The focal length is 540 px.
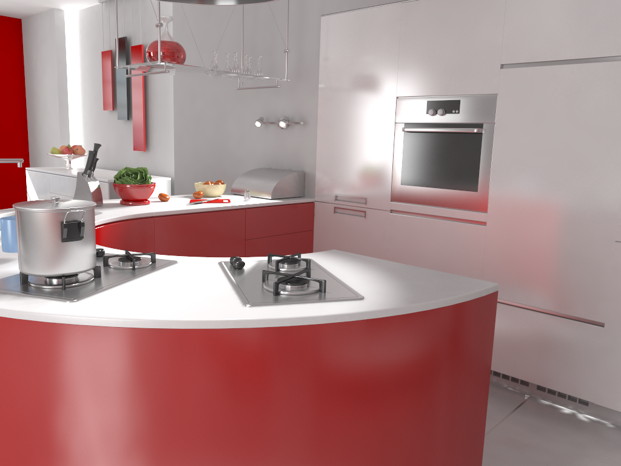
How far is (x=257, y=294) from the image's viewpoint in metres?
1.31

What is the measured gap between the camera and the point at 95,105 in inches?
234

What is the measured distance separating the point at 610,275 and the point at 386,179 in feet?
4.21

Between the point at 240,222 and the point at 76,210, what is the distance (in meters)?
1.84

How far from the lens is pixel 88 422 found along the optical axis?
1.17 m

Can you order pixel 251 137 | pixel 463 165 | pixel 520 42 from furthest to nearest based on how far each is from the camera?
pixel 251 137
pixel 463 165
pixel 520 42

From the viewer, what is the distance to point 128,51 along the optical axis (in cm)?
535

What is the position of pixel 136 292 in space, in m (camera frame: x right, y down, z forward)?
(-0.43, 0.14, 1.32)

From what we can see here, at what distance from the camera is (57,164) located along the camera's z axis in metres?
6.27

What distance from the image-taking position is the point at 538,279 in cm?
263

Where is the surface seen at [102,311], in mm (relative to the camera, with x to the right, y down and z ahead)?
(-451, 170, 1164)

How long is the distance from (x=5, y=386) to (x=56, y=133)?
18.6 ft

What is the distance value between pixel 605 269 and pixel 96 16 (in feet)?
18.0

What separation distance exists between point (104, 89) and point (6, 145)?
74.3 inches

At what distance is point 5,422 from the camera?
1213mm

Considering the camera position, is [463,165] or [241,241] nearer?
[463,165]

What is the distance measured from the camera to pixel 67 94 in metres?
6.14

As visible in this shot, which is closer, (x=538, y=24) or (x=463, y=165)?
(x=538, y=24)

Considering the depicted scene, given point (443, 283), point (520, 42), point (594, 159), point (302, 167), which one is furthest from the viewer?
point (302, 167)

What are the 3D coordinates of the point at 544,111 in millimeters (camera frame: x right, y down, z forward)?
(1099, -569, 2527)

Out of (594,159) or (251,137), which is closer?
(594,159)

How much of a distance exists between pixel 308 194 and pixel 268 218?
1.42ft

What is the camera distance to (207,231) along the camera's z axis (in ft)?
9.72
